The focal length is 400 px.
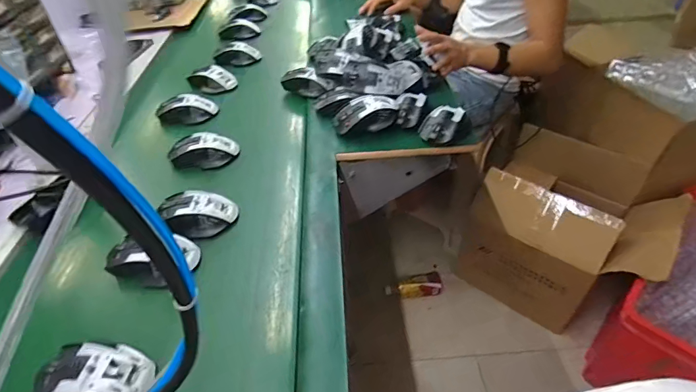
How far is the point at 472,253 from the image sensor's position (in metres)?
1.23

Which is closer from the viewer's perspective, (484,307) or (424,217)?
(484,307)

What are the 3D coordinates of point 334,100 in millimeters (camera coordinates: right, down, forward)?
(-26, -180, 754)

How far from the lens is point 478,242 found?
1202 mm

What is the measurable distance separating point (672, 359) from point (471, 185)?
672 millimetres

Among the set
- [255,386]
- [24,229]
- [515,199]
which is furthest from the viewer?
[515,199]

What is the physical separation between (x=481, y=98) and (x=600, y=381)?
31.61 inches

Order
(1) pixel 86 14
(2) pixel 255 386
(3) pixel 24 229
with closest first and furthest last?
(3) pixel 24 229 < (2) pixel 255 386 < (1) pixel 86 14

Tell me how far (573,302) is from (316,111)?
2.952 ft

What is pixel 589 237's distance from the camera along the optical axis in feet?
3.36

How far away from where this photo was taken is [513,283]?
1198 mm

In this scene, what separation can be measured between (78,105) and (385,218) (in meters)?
1.04

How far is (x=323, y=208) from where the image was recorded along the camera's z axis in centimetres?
57.2

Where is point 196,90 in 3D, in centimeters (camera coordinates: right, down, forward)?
(-33.9, -23.5, 88.9)

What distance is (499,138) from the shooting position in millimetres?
1329

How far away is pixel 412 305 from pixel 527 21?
0.87m

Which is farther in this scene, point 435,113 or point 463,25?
point 463,25

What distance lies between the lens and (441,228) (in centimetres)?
145.1

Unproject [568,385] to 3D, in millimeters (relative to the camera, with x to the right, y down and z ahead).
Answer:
(634, 543, 1146)

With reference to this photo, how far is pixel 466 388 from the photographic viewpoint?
111.5 cm

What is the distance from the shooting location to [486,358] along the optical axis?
1.20 meters

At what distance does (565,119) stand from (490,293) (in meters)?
0.60
